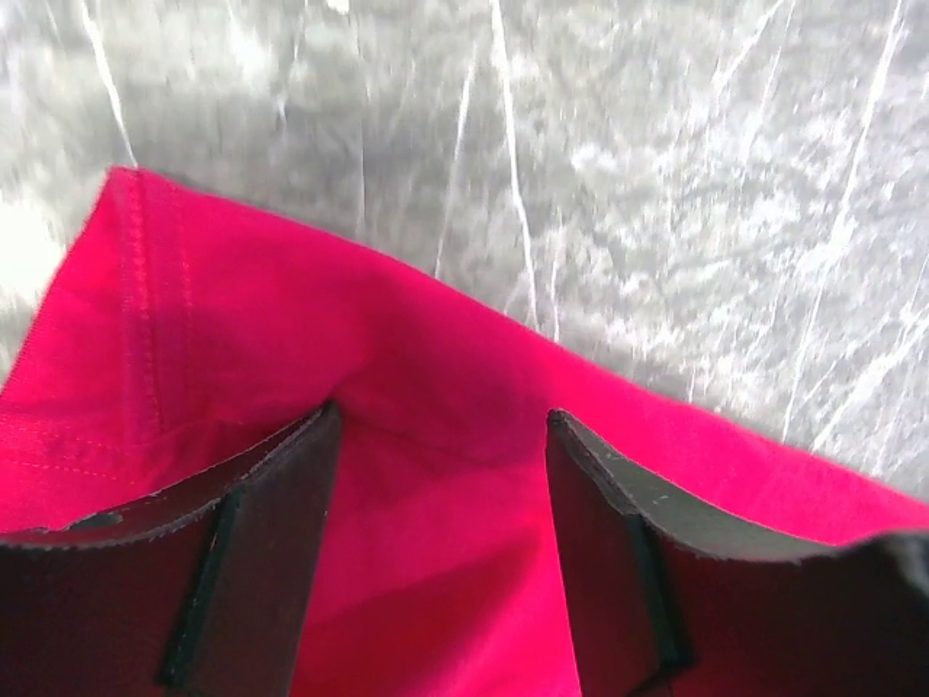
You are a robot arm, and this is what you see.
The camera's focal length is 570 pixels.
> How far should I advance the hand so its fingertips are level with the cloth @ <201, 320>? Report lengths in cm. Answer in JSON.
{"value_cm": 0.7}
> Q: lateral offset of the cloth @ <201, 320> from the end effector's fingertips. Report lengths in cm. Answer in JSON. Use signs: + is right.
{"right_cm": -5.5}
